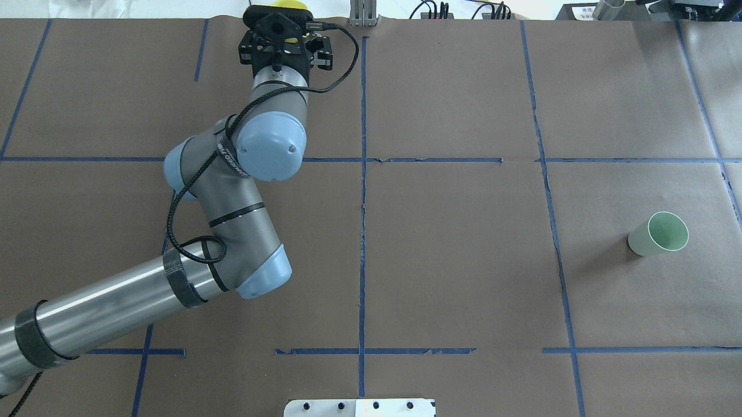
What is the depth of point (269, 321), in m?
0.771
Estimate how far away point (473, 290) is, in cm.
79.7
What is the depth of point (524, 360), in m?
0.755
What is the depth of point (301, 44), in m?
0.620
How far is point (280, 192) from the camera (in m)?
0.867
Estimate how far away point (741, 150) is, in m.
0.904
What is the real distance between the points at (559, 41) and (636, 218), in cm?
47.8
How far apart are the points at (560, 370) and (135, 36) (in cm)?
122.5
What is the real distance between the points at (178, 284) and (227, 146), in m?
0.177
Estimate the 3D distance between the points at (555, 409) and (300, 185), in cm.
65.0
